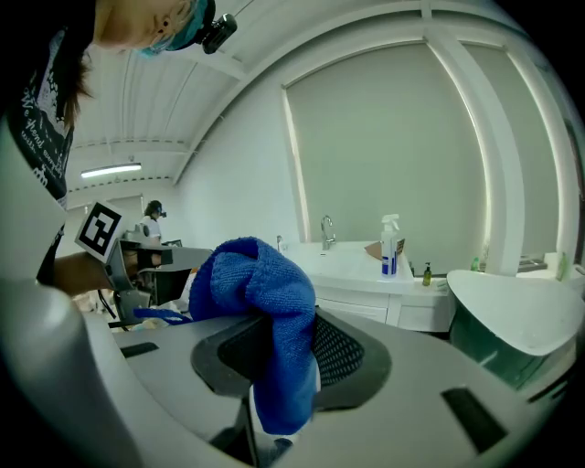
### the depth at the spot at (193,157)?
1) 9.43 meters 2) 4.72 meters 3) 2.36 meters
3

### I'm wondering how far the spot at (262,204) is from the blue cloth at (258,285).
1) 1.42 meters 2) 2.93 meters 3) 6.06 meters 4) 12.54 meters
1

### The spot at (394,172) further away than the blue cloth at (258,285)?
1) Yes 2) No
1

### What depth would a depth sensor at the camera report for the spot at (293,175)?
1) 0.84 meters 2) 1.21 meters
2

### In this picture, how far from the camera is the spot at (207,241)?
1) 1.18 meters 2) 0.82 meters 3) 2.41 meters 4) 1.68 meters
3

